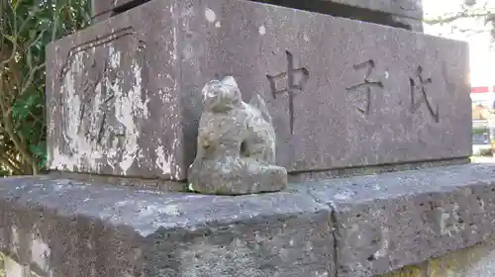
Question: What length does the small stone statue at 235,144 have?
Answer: 0.27 meters.

